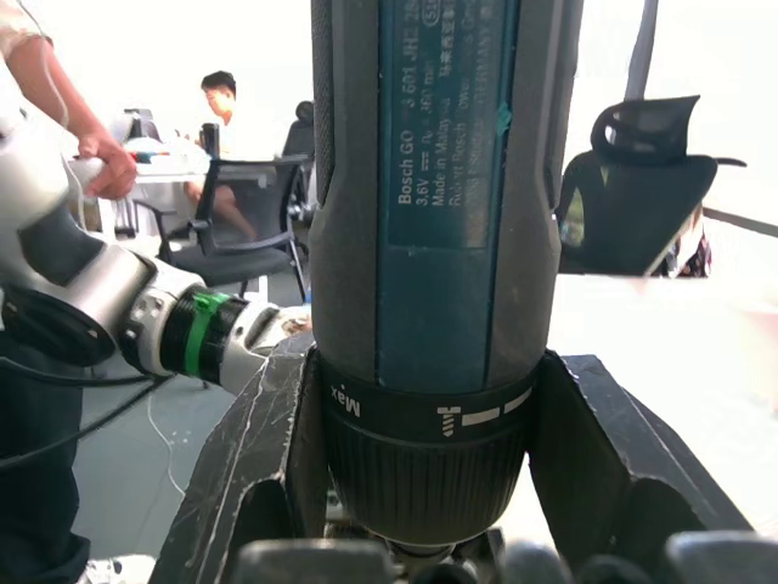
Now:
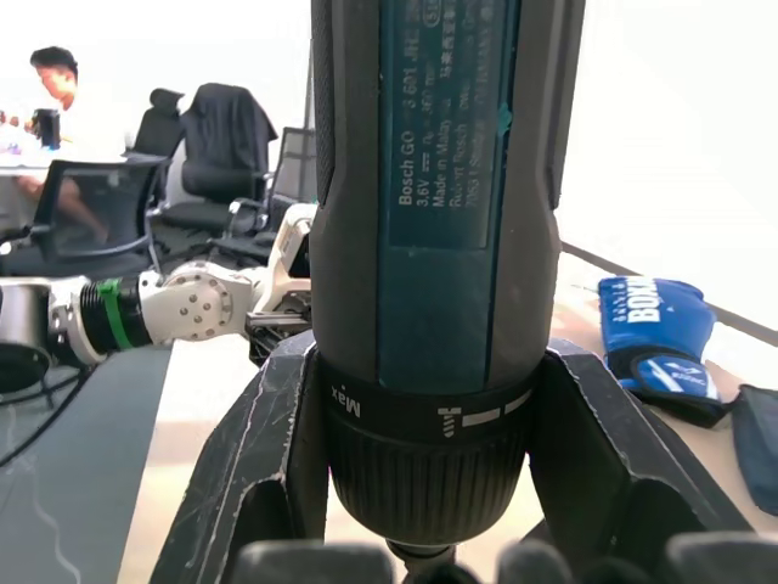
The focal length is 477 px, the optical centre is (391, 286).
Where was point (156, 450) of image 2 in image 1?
hidden
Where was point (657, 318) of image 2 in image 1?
out of view
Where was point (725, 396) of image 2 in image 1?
out of view
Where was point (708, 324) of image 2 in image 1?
out of view
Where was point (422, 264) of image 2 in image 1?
moved
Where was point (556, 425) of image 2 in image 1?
on the gripper
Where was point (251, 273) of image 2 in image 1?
hidden
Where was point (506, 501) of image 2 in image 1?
on the gripper
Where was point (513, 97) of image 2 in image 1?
on the gripper
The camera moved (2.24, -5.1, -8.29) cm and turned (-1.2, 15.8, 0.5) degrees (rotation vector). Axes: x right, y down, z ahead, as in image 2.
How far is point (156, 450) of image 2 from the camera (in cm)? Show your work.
Same point in image 1: hidden, so can't triangulate
Estimated depth ~ 37.1 cm
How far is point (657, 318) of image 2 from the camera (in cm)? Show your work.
Same point in image 1: out of view, so can't triangulate
Estimated depth ~ 66.9 cm
